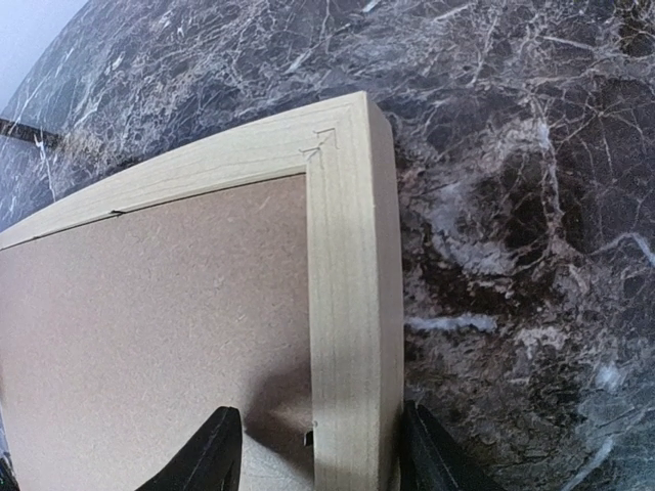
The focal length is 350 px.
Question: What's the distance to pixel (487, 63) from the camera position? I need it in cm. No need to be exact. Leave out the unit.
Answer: 9

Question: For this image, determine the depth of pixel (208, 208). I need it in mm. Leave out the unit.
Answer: 117

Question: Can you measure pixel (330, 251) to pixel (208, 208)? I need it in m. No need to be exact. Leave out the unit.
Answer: 0.05

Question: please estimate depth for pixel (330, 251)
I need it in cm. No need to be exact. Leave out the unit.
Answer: 9

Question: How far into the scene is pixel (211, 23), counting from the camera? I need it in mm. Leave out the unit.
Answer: 157

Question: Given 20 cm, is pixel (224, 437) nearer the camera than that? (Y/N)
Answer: Y

